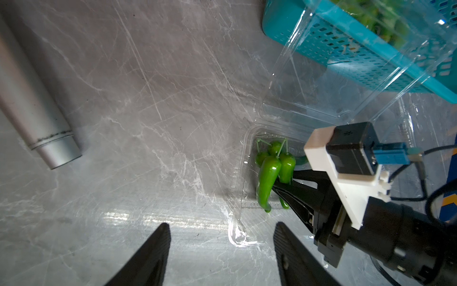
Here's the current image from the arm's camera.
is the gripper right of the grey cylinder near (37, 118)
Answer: Yes
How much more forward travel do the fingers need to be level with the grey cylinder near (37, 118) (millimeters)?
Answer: 64 mm
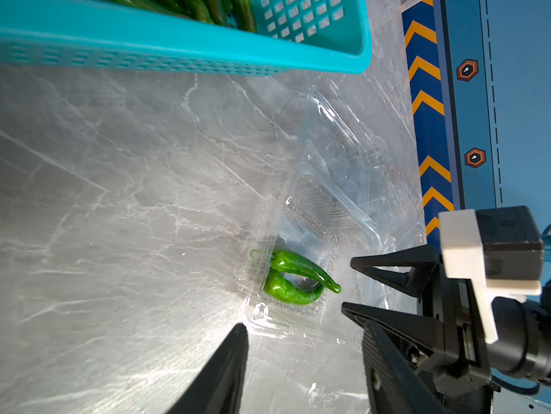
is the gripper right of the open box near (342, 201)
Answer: No
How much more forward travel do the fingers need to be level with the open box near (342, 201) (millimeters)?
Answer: 243 mm
